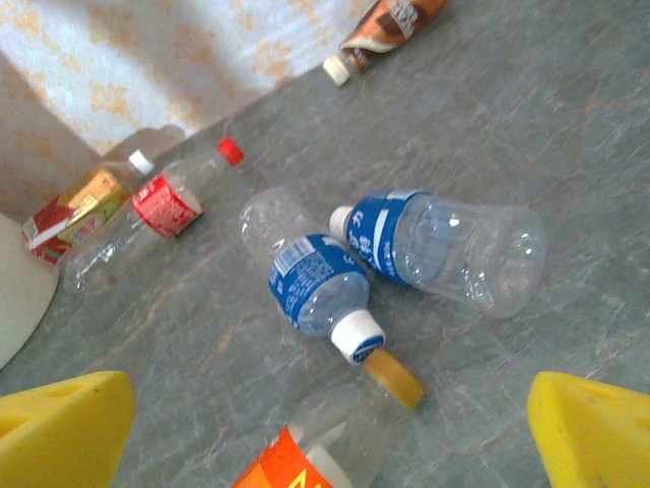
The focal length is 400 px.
Which way, right or left, is the correct direction to pan the camera to centre the red-and-white label at x=156, y=202?
Left

For someone opposite the camera, to bring the gold cap at x=387, y=370 closer to the red-and-white label at x=156, y=202, should I say move it to your right or left?
Right

